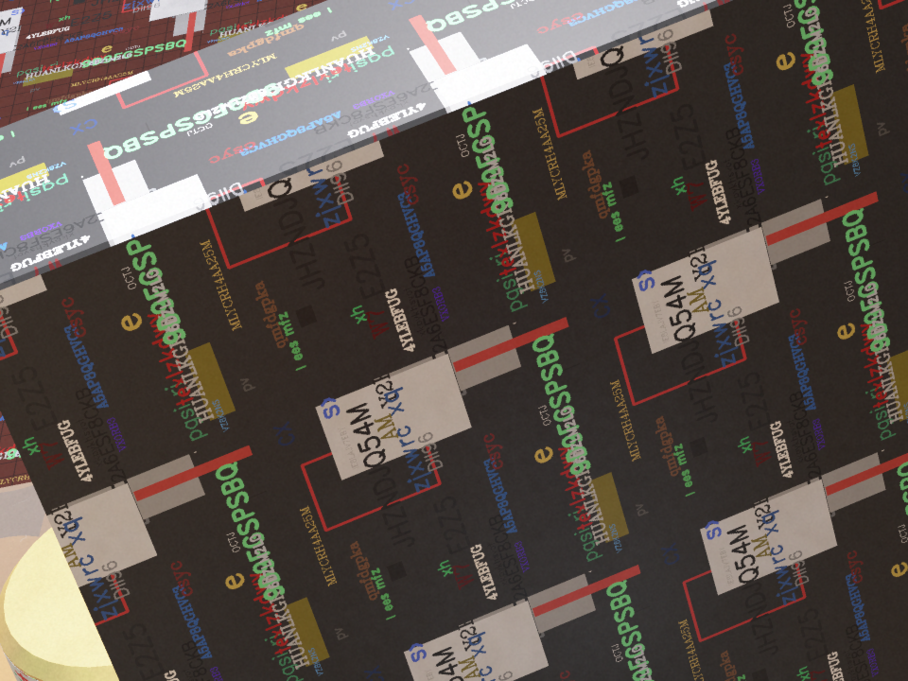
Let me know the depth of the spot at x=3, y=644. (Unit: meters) 0.893
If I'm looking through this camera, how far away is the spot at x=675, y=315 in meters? 0.584
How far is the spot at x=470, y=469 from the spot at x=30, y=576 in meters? 0.348
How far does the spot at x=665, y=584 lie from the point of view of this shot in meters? 0.619
